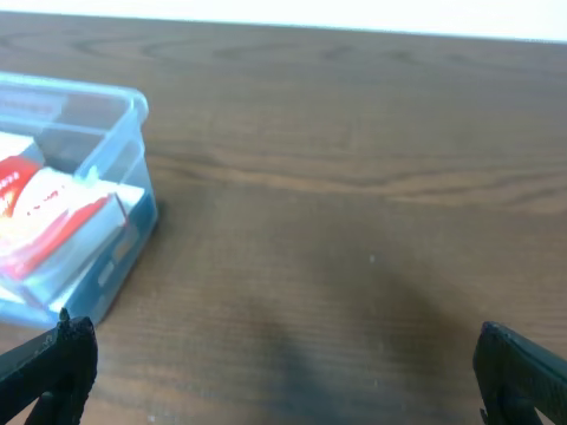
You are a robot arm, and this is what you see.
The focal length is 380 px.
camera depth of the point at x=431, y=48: 510 mm
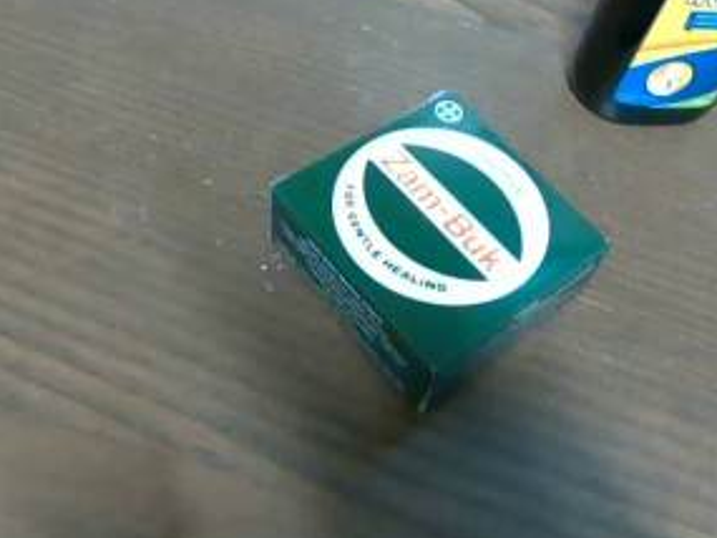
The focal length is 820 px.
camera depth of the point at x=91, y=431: 195 mm
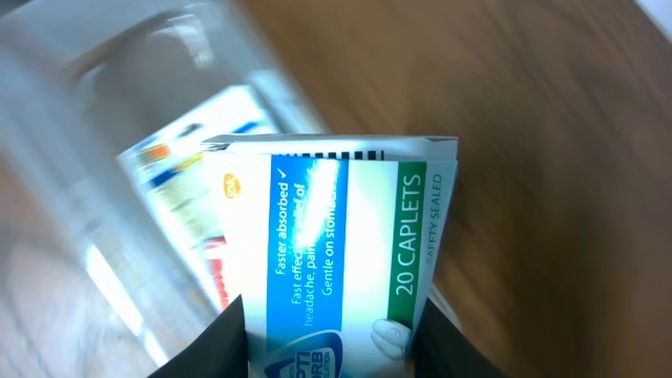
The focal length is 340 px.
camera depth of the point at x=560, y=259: 298 mm
